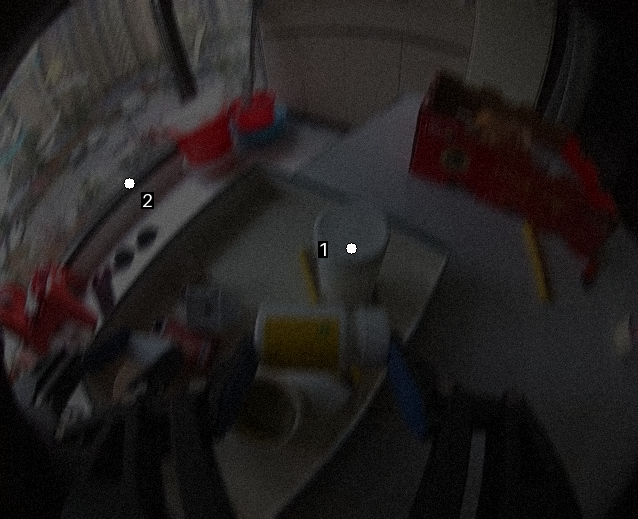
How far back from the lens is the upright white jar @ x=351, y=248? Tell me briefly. Roughly 11.4cm from the viewpoint.
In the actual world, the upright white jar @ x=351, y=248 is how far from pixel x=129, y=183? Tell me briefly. 143.1cm or so.
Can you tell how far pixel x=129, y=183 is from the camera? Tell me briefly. Roughly 96.1cm from the viewpoint.
